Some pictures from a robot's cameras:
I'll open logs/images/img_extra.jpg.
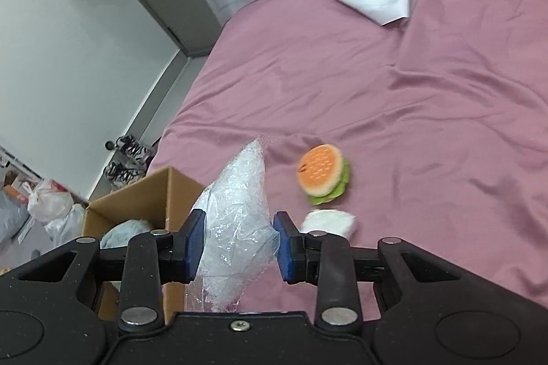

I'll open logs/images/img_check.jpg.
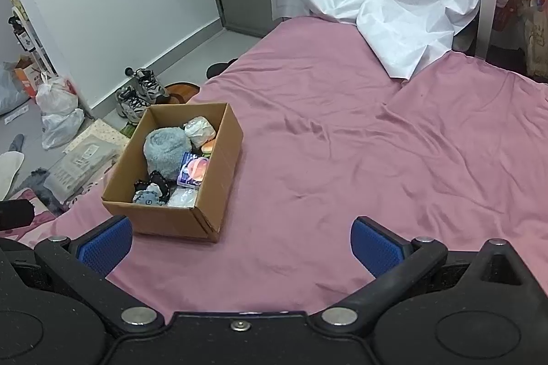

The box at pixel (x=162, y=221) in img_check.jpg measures 17.9 centimetres across.
